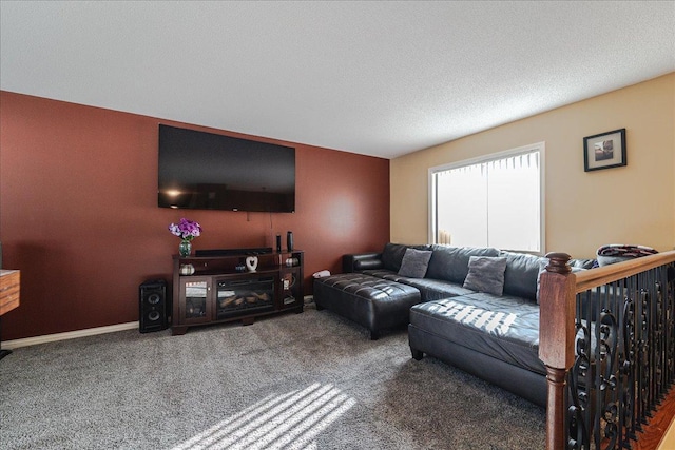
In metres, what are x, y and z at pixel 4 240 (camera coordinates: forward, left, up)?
(2.63, 3.18, -0.15)

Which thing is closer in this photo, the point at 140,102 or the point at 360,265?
the point at 140,102

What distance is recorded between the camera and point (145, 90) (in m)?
2.62

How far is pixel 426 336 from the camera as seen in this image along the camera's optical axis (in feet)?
7.54

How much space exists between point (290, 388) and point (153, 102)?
306 centimetres

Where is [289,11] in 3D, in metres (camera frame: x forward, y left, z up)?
(1.67, 0.29, 1.30)

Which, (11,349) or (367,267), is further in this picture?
(367,267)

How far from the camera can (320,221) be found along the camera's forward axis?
14.6ft

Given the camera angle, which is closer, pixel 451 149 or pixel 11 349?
pixel 11 349

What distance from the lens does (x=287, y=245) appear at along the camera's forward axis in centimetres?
388

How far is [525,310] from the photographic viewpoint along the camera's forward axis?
237 cm

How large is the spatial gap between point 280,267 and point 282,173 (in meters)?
1.36

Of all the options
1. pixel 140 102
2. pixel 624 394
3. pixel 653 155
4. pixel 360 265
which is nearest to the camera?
pixel 624 394

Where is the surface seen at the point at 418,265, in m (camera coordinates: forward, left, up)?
(3.89, -1.14, -0.57)

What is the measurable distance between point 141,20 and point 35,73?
144 centimetres

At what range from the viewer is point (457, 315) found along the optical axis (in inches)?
85.7

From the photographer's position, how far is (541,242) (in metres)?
3.17

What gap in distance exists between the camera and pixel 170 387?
1987mm

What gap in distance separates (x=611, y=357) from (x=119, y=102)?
4.28 meters

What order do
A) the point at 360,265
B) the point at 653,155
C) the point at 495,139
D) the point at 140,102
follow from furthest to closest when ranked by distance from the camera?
1. the point at 360,265
2. the point at 495,139
3. the point at 140,102
4. the point at 653,155

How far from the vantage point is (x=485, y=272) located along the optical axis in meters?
3.11

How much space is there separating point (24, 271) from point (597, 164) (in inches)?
225

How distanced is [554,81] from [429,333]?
248 cm
